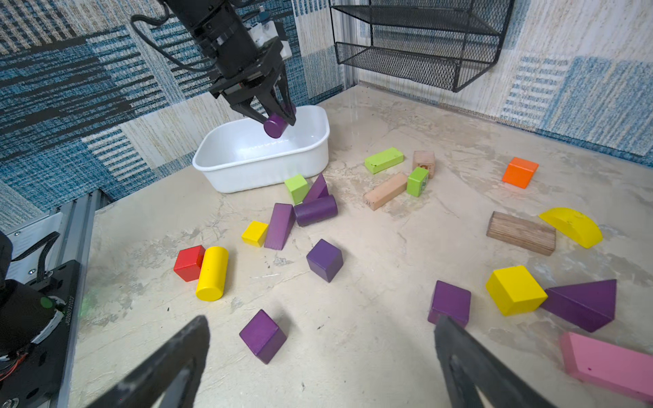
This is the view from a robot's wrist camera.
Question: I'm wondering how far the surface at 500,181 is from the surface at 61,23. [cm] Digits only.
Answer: 75.1

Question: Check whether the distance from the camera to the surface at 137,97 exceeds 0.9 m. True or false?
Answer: False.

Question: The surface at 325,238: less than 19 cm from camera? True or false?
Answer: False.

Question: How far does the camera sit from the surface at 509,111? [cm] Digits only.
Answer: 44.7

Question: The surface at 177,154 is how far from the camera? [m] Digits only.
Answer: 0.579

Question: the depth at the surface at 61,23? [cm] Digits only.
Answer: 38.7

